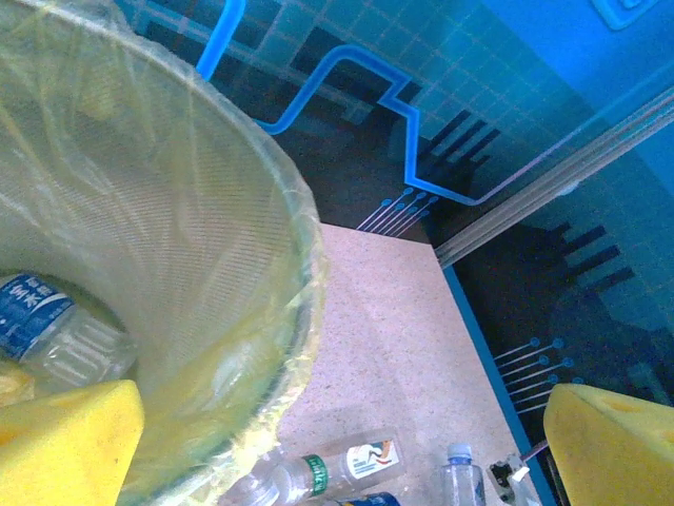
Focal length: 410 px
camera distance: the surface at column 124, row 306 less than the surface at column 655, row 57? Yes or no?
Yes
camera distance: the surface at column 63, row 401 less than the surface at column 409, row 26? Yes or no?
Yes
camera distance: the surface at column 476, row 338 less than the surface at column 256, row 203? Yes or no?
No
Can you measure the surface at column 124, row 306 to the surface at column 409, row 26, in millimetres?
It comes to 414 millimetres.
what is distance of the surface at column 293, row 249 to the camera
[millimetres]
About 242 millimetres from the camera.
How much distance lies between the surface at column 63, row 401 and the surface at column 256, row 203, point to point, in millimetres?
About 202 millimetres.
